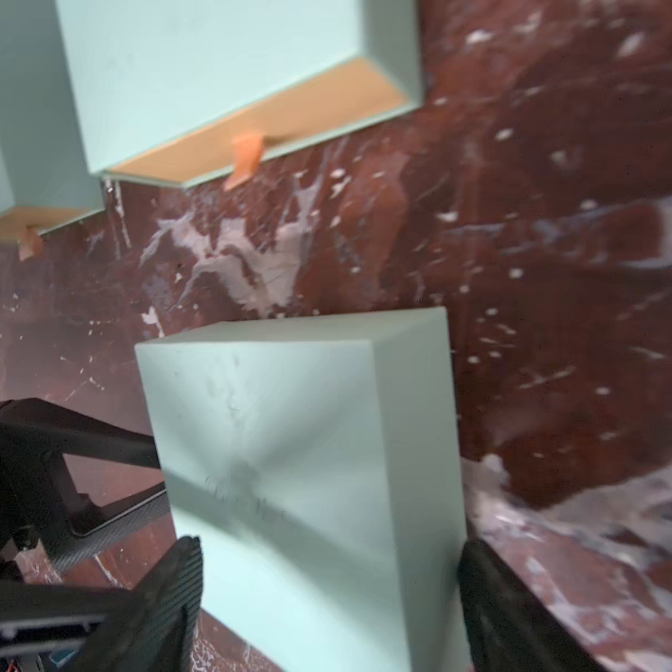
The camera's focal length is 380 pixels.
hand-frame displacement to the box seen at <302, 414>	Left by 0.006 meters, then up by 0.037 meters, then forward by 0.004 meters
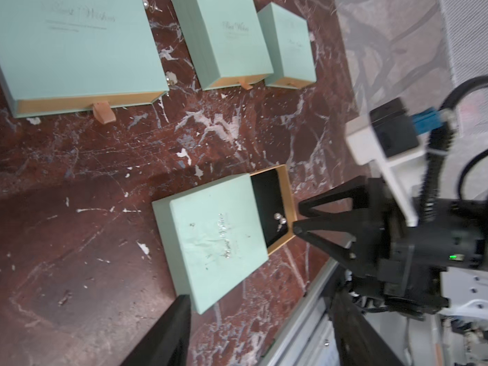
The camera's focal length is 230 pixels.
hand-frame displacement to the box seen at <215, 9>	Left by 0.046 meters, then up by 0.121 meters, then forward by 0.219 meters
